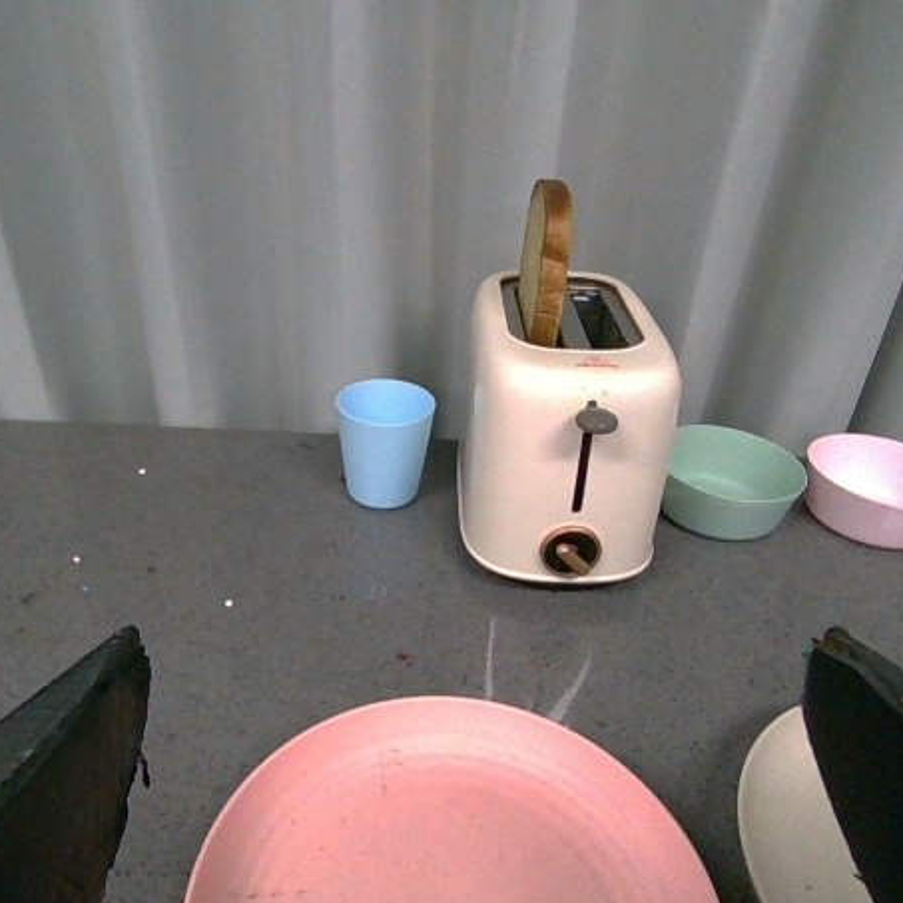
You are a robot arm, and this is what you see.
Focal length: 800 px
so is the toaster left of the tool tip or what
Reply YES or NO.
Answer: NO.
How far in front of the end effector tip, along its axis, is the toaster, in cm? Number only.
Answer: 36.0
Is it an upward or downward move in the gripper's image to point at the pink plate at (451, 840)?
Answer: down
How far past the fingertips, in the pointing direction, is the pink plate, in cm? Number only.
Answer: 17.6
